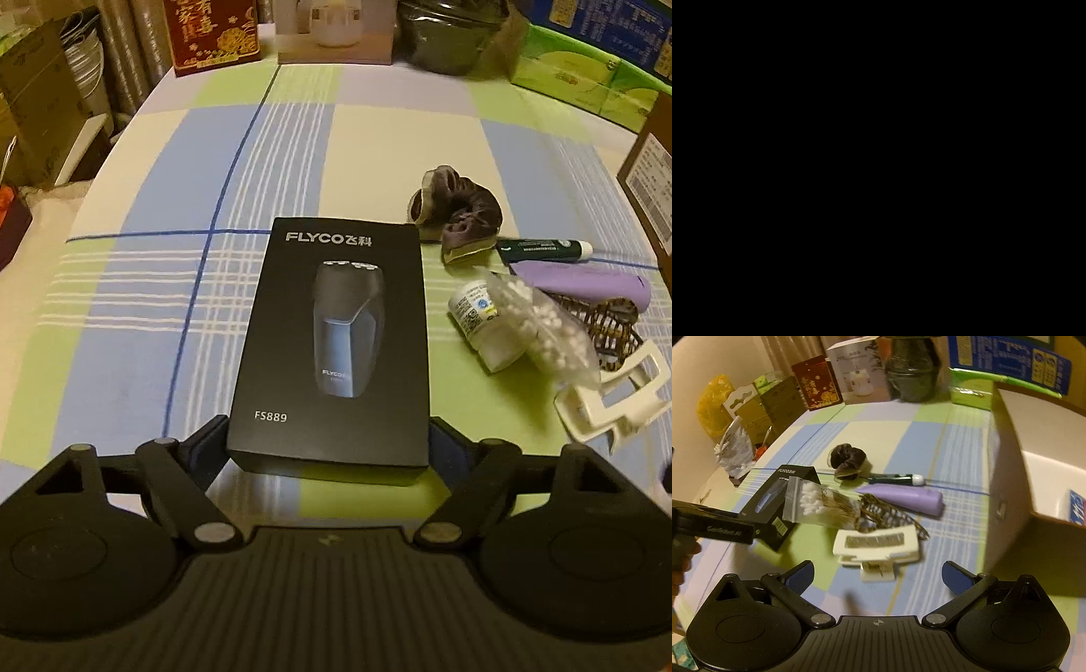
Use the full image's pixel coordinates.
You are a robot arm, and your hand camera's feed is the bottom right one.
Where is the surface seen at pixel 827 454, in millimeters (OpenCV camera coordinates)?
(-100, -96, 362)

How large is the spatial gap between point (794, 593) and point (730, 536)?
0.404 ft

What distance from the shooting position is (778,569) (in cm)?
22.1

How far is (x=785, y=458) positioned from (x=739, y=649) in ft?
1.386

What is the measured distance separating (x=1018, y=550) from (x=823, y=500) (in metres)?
0.177

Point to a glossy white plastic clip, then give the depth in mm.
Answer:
(876, 544), 190 mm

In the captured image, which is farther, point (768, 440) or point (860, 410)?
point (768, 440)

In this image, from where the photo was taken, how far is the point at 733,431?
32.51 inches

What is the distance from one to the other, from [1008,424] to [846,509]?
184 mm

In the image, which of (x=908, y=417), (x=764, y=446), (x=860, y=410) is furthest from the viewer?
(x=764, y=446)

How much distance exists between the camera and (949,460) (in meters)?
0.285

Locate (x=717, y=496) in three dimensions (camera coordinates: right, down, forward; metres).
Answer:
(-1.011, -0.065, 0.924)

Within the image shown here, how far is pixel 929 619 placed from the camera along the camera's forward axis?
2.19 inches

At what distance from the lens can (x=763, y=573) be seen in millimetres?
220

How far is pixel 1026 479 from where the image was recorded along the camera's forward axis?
0.297ft

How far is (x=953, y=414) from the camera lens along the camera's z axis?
1.227 feet

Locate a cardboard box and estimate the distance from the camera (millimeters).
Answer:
(1017,481), 108 millimeters

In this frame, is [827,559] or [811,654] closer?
[811,654]

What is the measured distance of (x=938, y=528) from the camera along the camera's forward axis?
218 mm
